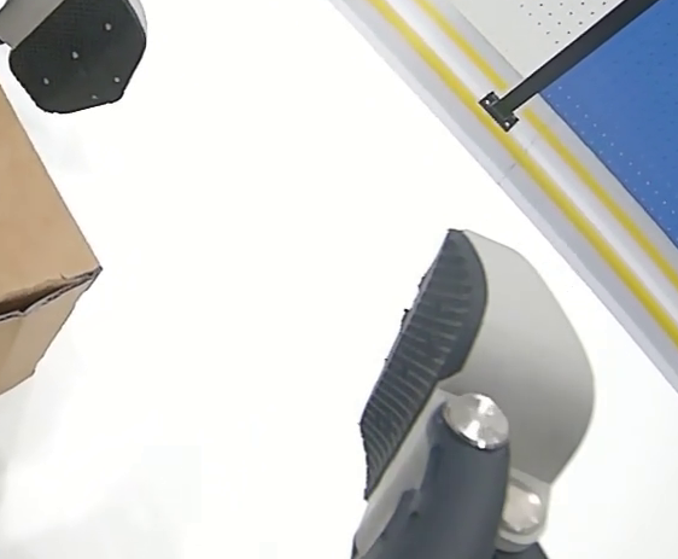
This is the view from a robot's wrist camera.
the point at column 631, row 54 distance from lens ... 1961 mm.
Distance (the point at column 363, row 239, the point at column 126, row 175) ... 157 mm.
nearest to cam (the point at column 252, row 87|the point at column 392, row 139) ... The point at column 252, row 87.
